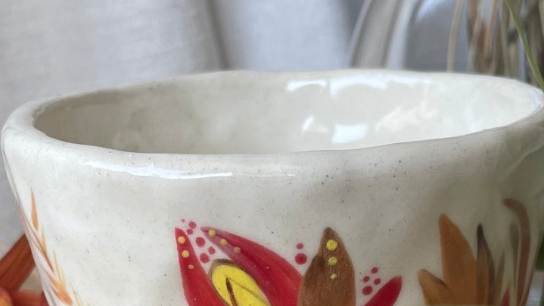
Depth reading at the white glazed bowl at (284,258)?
About 32.1 cm
